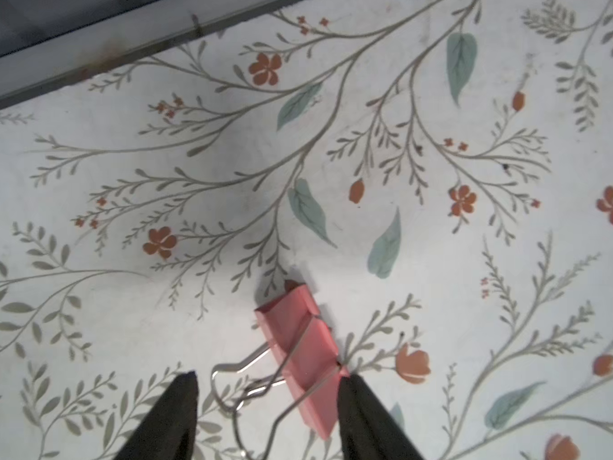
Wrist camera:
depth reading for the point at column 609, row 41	16.0 cm
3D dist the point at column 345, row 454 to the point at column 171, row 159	12.6 cm
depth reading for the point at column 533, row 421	15.3 cm
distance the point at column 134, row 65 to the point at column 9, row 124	6.5 cm
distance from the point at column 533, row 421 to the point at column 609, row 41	16.9 cm
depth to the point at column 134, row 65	13.4 cm
